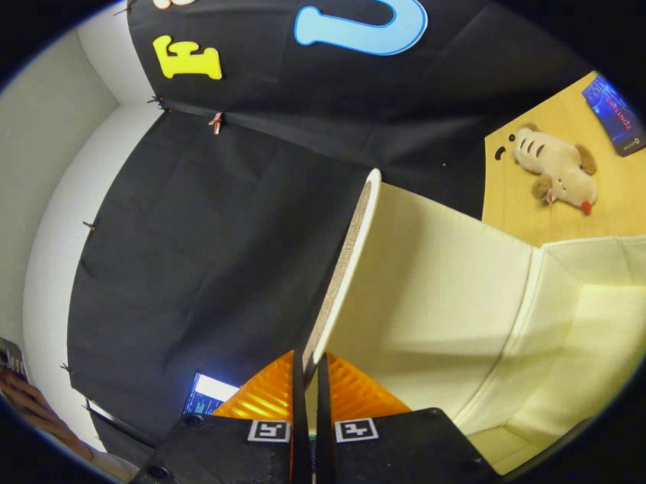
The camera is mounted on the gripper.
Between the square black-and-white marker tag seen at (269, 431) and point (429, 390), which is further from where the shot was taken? Point (429, 390)
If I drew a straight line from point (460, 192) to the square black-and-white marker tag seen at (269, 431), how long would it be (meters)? 1.057m
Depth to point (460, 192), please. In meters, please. 0.892m
